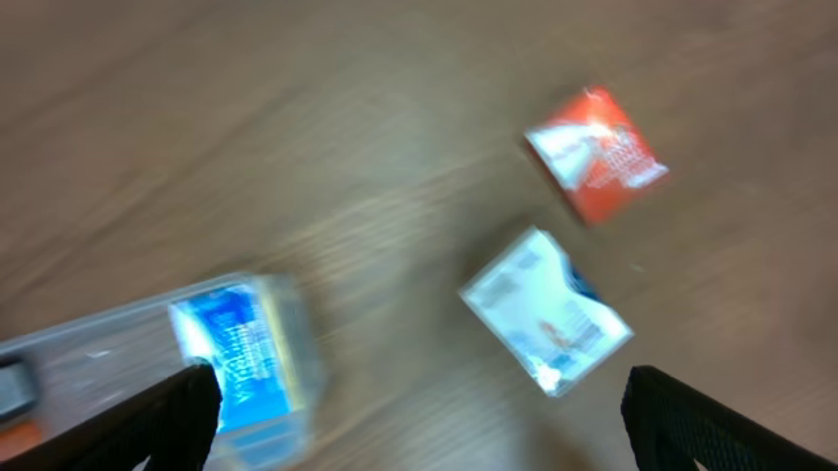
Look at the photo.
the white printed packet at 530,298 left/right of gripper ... right
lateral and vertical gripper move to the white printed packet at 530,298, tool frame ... right by 9 centimeters, down by 11 centimeters
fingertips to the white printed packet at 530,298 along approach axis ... 21 centimeters
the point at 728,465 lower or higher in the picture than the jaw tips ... lower
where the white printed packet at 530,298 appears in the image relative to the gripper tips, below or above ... above
